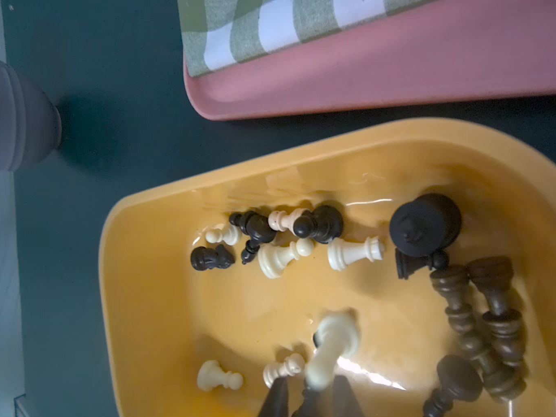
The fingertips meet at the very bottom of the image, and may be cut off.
Is the cream-white pawn seen at <211, 376> still farther away than 16 cm along the line the tool tip is pointing? True or false?
=> False.
how far r the fingers from the pink plastic tray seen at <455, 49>
=> Approximately 14.8 cm.
gripper pushed 7.6 cm where it points... still short of the green checked cloth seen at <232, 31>? True or false?
=> True.
How much do I need to move up or down, in my own frame, to center the gripper on the green checked cloth?
=> It's 12.0 cm up.
How far should the hand move laterally to line up with the green checked cloth?
=> About 4.5 cm to the left.
Verify: TCP axis passes within 5 cm of the cream-white pawn seen at <211, 376>. True or false?
=> False.
